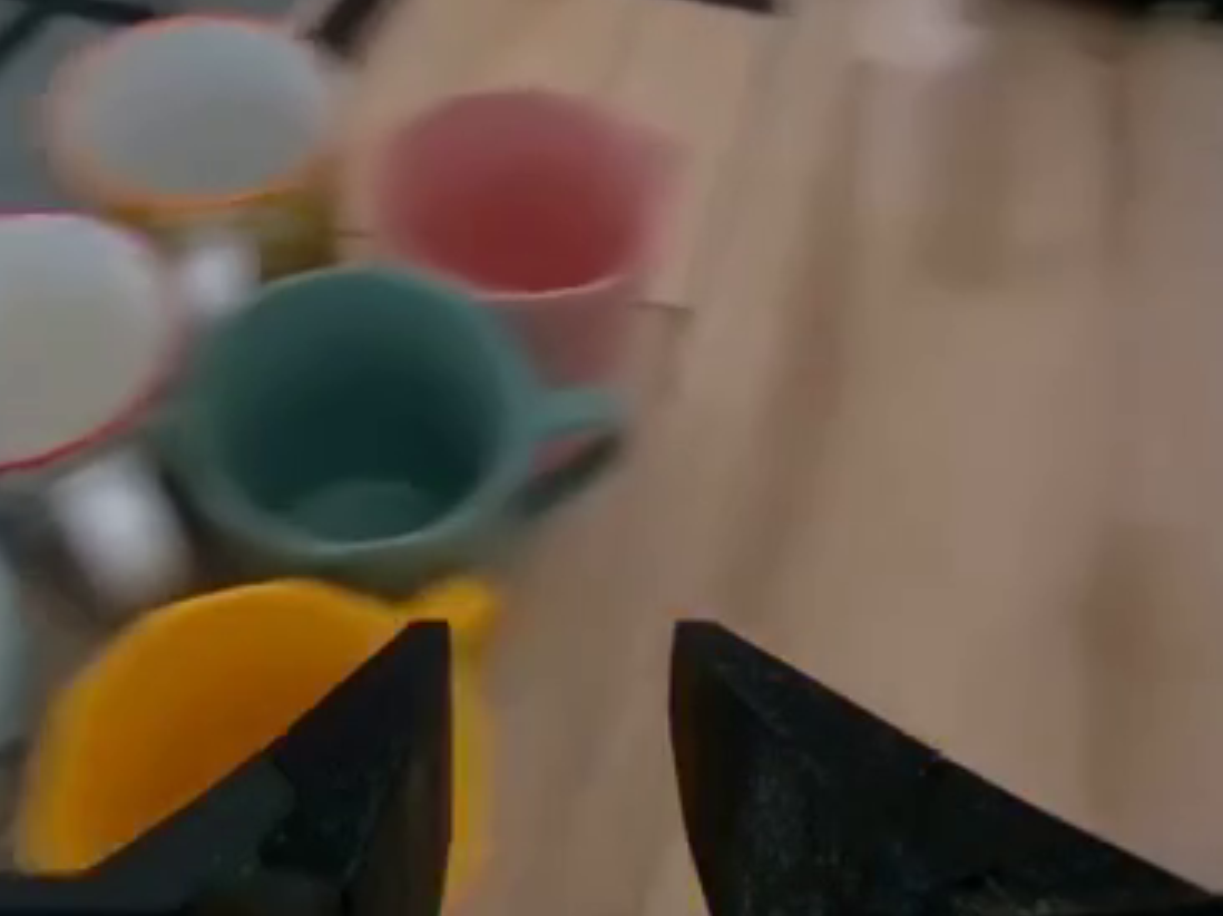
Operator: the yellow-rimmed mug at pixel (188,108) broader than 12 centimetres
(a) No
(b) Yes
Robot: a
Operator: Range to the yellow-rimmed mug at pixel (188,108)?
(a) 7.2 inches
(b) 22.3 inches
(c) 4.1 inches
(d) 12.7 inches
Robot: d
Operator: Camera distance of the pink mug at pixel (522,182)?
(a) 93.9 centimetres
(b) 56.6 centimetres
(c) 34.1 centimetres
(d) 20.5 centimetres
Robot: c
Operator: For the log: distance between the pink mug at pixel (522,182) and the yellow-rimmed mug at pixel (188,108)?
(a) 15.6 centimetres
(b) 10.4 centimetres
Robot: b
